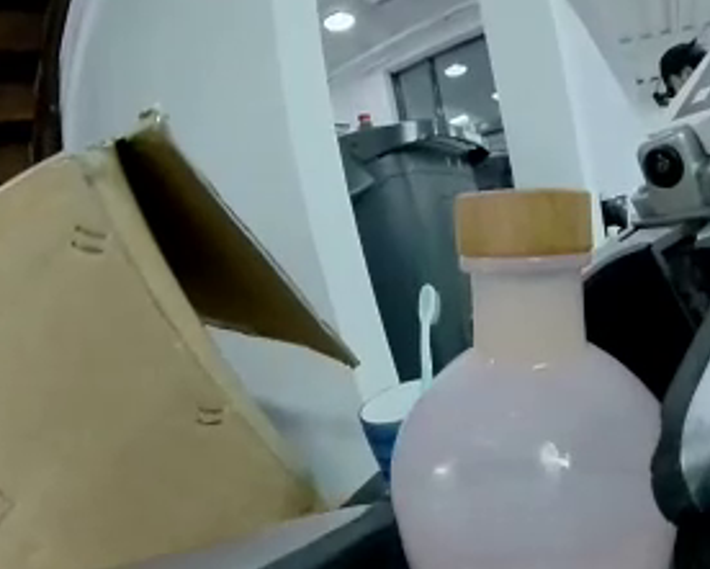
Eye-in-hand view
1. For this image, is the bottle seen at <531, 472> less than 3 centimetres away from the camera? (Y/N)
N.
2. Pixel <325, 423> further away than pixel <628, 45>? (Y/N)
N.
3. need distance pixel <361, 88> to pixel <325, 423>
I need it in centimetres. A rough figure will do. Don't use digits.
Seven hundred fourteen centimetres.
